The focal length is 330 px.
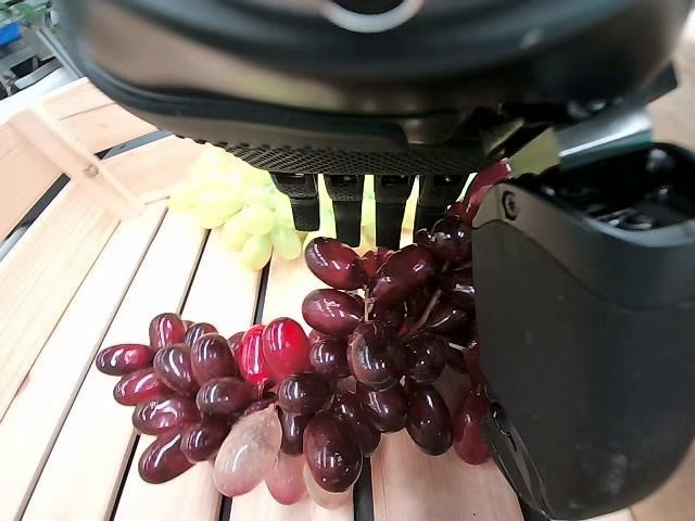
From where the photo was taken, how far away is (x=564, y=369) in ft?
0.210

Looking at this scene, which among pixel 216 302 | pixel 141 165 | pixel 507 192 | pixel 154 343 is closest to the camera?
pixel 507 192

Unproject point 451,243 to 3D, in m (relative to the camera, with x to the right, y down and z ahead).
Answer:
(0.037, -0.012, 0.139)

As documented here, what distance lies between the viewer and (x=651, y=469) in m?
0.064

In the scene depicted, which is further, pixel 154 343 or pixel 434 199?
pixel 154 343

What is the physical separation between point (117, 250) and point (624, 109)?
42.2 cm

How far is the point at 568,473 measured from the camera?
0.241 ft

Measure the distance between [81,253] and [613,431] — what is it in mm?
427

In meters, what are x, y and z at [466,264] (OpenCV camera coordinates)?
(0.044, -0.003, 0.141)

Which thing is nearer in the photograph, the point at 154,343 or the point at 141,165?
the point at 154,343

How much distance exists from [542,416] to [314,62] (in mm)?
84

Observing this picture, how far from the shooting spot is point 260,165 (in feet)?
0.268

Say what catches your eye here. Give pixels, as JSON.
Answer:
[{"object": "red grapes", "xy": [326, 401]}, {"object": "green grapes", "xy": [234, 213]}]

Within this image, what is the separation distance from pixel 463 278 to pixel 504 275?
0.067 m

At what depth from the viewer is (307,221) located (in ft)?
0.501

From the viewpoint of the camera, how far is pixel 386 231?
14.8 centimetres

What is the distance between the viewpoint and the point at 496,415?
101 mm

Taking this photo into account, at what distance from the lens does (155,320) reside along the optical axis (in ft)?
0.605
